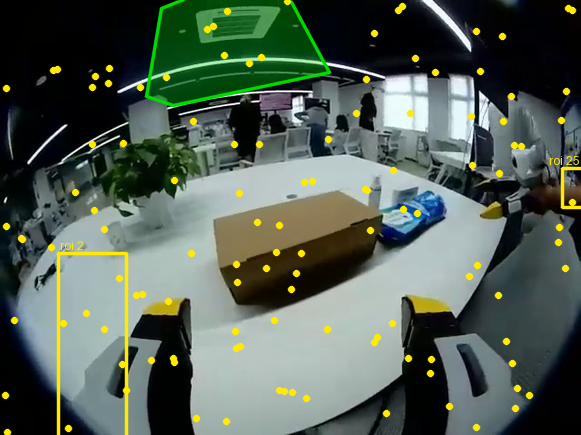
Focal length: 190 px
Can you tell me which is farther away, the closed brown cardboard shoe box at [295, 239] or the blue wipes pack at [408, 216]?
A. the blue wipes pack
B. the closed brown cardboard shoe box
A
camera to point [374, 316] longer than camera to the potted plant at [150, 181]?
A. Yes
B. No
B
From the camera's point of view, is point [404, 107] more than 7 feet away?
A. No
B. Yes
B
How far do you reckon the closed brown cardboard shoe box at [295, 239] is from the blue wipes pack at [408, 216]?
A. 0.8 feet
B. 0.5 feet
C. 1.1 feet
C
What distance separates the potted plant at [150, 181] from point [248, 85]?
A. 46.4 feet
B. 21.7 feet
B
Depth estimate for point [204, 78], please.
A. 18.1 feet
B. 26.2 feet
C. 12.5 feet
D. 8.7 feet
C
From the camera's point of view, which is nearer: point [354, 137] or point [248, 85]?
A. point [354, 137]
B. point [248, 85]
A
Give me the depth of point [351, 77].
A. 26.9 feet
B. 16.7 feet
B
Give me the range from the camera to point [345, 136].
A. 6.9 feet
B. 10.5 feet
B
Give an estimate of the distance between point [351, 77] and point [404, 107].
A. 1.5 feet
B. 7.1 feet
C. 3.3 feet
B
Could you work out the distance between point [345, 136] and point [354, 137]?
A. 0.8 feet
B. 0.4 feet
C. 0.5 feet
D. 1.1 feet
A
